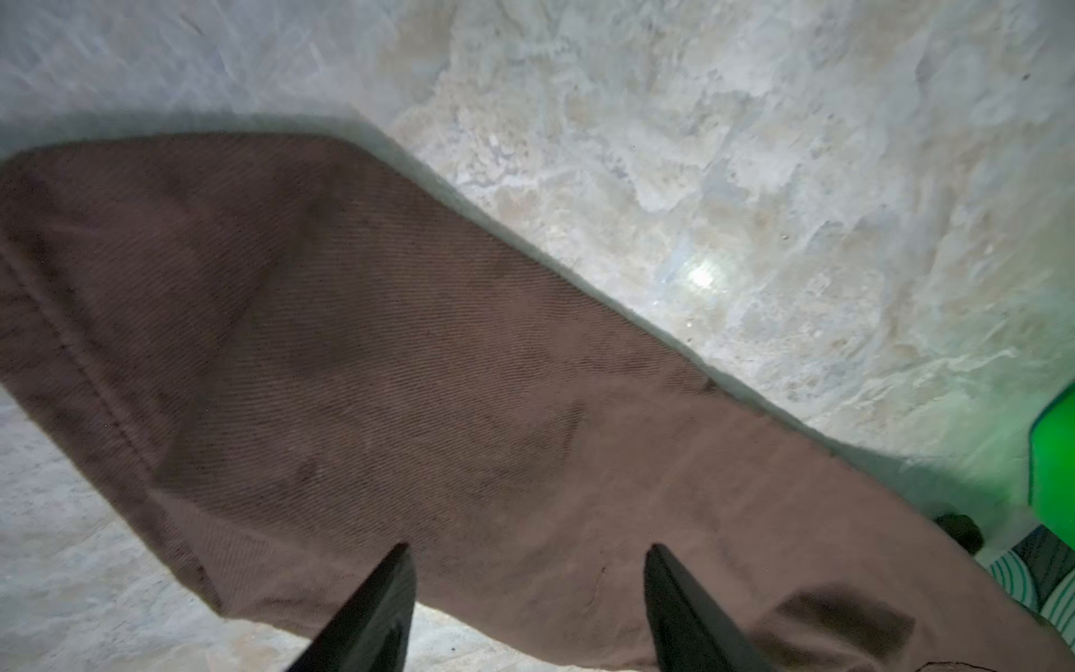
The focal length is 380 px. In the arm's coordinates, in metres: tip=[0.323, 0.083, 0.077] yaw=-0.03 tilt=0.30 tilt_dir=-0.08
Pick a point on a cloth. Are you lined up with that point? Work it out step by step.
Cloth: at (319, 381)
Spot straight below the gripper: (475, 404)
Offset right in the image ≈ -0.051 m
Offset up in the image ≈ 0.022 m
Image right, in the arm's axes = (cos(yaw), sin(yaw)) = (cos(-0.03), sin(-0.03)) = (1.000, -0.030)
Image up, in the arm's axes = (-sin(yaw), cos(yaw)) = (0.030, 1.000)
Move = offset right × image right + offset up × image up = -0.051 × (1.000, -0.030) + 0.022 × (0.030, 1.000) = (-0.050, 0.024) m
New position = tip + move = (0.323, 0.083) + (-0.050, 0.024) = (0.273, 0.107) m
Length of the move = √((-0.050)² + 0.024²) = 0.055 m
Lined up (within 0.02 m)? 0.055 ≥ 0.02, so no
